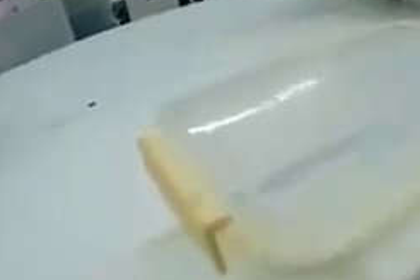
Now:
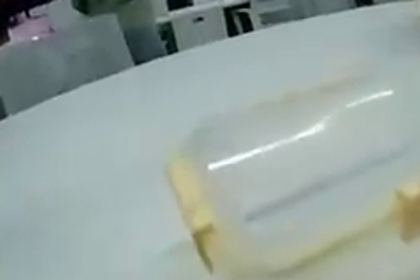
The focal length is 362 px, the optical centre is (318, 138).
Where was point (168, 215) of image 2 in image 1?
[36, 153]
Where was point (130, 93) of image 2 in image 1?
[55, 68]
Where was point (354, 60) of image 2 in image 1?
[231, 31]
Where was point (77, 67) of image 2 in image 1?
[27, 48]
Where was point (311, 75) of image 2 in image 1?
[187, 46]
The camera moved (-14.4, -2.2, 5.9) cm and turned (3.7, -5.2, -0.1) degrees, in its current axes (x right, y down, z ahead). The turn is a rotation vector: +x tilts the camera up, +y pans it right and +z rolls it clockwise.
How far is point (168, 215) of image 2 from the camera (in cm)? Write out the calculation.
In image 1: (36, 153)
Lens distortion: too large to triangulate
Depth: about 23.9 cm
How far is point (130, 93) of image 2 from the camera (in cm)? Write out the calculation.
In image 1: (55, 68)
Lens distortion: too large to triangulate
Depth: about 56.3 cm
